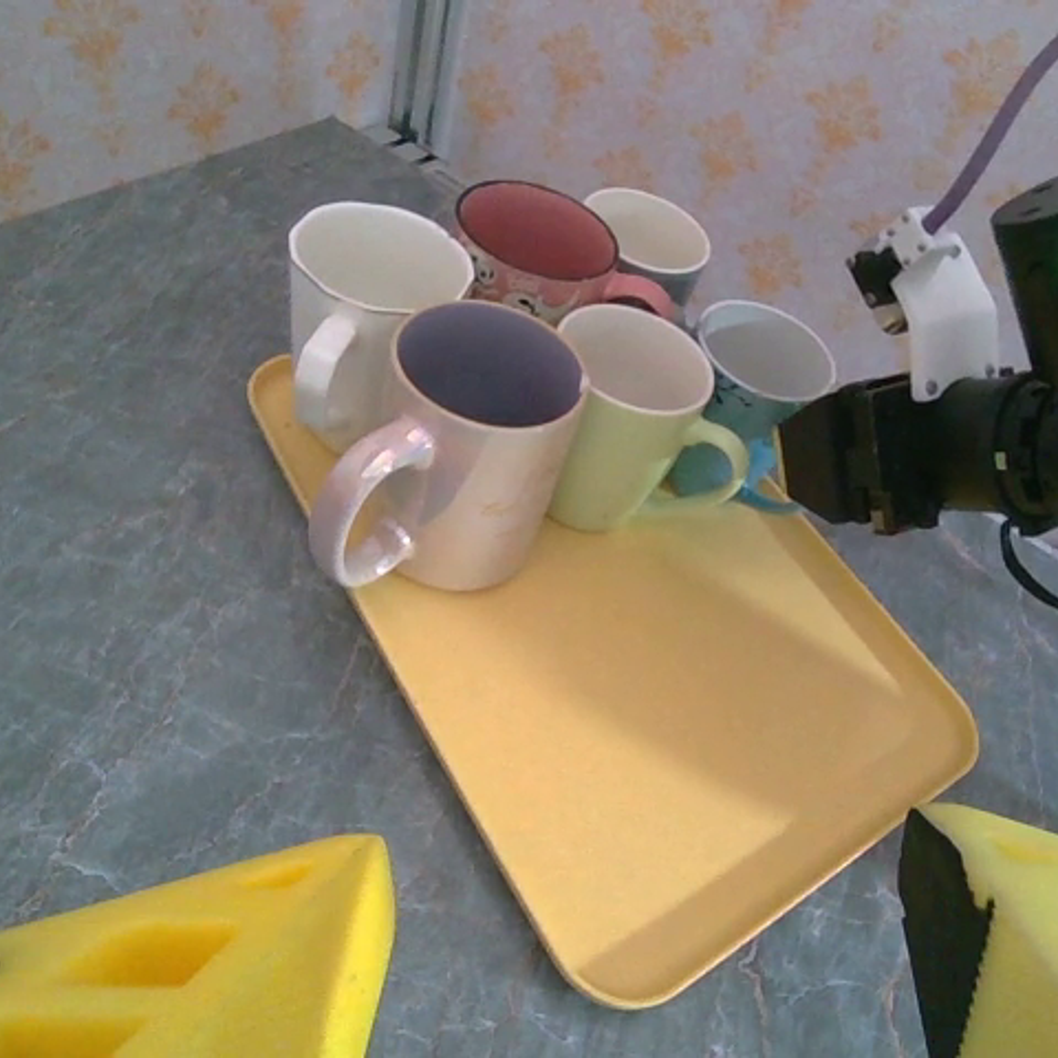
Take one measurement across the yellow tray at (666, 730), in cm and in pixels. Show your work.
Physical size ≈ 21.4 cm
Edges: (587, 533), (798, 900)
Size in pixels = √((798 - 587)² + (900 - 533)²) = 423 px
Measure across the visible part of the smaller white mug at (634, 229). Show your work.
Physical size ≈ 8.1 cm
Edges: (587, 200), (702, 271)
Size in pixels = √((702 - 587)² + (271 - 200)²) = 135 px
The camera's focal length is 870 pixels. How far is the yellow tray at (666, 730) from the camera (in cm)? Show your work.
Distance = focal length · physical size / size in pixels = 870 · 21.4 / 423 = 44.0 cm
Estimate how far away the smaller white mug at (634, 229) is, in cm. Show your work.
Distance = focal length · physical size / size in pixels = 870 · 8.1 / 135 = 52.2 cm
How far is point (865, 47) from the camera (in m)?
0.57
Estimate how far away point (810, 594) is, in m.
0.51
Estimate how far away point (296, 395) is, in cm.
37.1
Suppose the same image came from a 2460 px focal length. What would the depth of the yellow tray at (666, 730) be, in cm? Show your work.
Distance = focal length · physical size / size in pixels = 2460 · 21.4 / 423 = 124.5 cm
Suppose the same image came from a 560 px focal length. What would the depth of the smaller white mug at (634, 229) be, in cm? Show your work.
Distance = focal length · physical size / size in pixels = 560 · 8.1 / 135 = 33.6 cm
